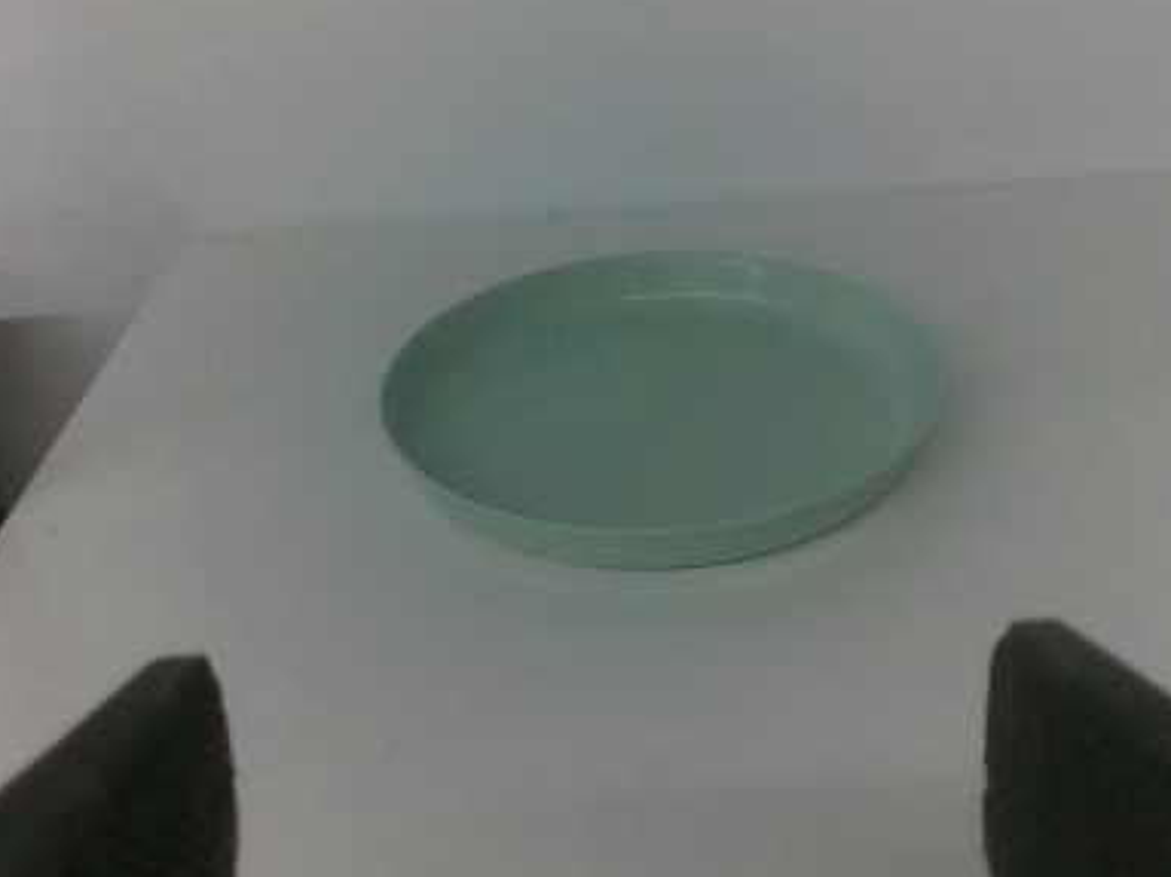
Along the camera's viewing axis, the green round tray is 48 cm out.
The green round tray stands 2 cm high.
